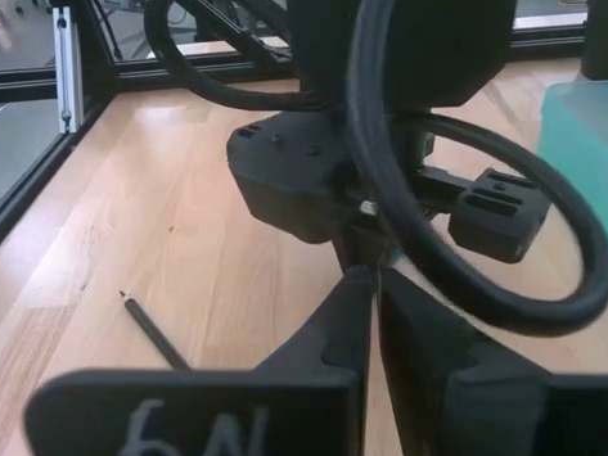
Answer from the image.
depth of point (408,131) = 15 centimeters
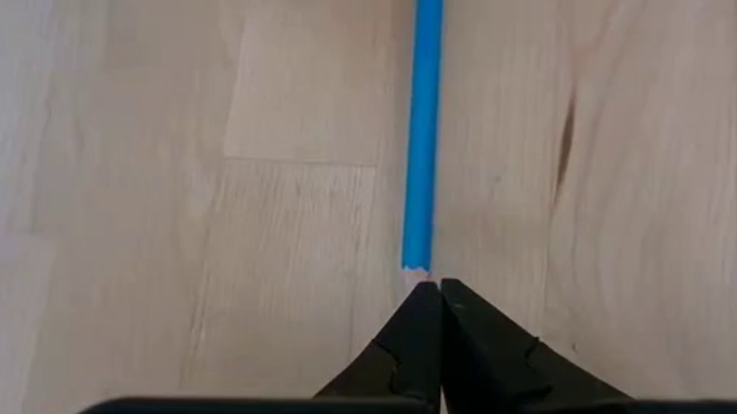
depth of point (536,71) = 13 centimeters
